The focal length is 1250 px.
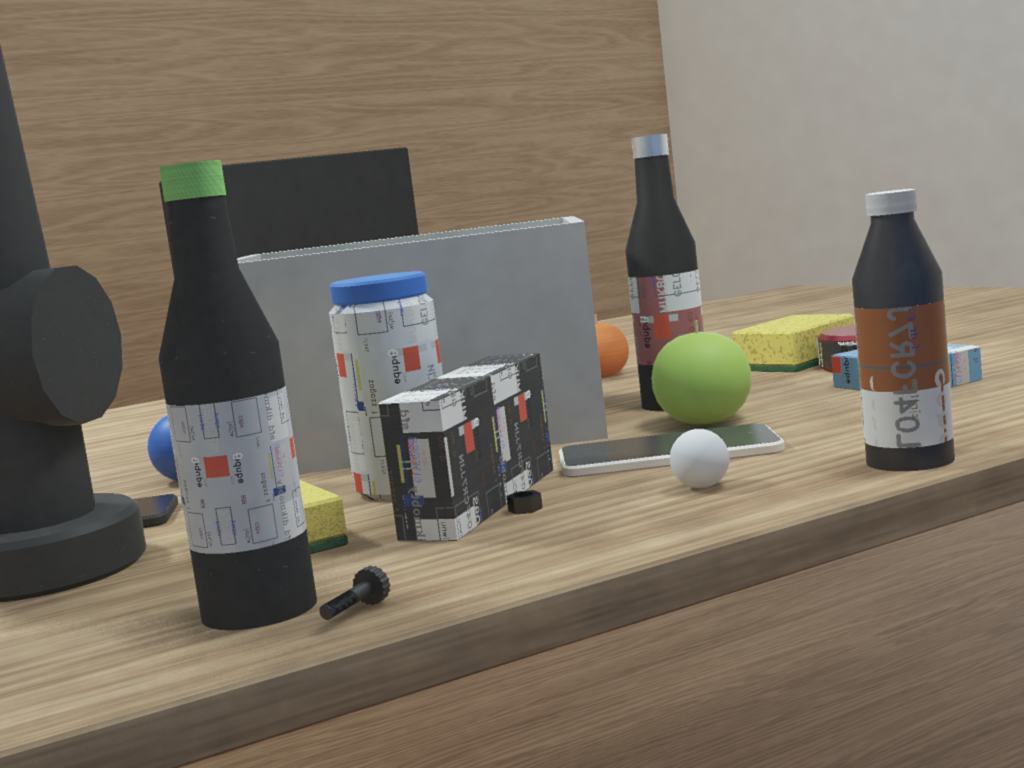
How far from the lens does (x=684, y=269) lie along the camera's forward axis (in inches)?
41.31

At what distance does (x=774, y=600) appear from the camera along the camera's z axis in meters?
2.524

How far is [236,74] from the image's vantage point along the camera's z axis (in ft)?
14.550

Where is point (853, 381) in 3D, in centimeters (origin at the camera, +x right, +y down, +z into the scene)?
(28.8, -0.2, 105.7)

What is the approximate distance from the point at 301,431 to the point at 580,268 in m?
0.252

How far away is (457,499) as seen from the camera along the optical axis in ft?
2.436

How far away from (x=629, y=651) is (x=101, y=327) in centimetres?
172.5

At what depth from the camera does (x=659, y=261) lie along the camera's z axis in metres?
1.045

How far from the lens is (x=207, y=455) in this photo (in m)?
0.613

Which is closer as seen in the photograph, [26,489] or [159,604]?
[159,604]

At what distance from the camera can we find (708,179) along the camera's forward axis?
5.595 m

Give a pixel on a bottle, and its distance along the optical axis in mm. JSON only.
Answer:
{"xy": [229, 420], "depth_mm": 610}

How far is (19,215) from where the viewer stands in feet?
2.397

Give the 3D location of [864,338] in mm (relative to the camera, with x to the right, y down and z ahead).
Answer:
(219, -28, 777)

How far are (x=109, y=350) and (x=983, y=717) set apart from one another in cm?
157.5

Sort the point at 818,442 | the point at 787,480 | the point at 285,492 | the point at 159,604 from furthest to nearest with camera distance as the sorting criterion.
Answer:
the point at 818,442
the point at 787,480
the point at 159,604
the point at 285,492

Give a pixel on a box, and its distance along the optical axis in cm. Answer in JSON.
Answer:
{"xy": [465, 445], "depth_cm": 75.7}

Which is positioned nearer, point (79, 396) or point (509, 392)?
point (79, 396)

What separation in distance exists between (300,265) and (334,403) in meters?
0.110
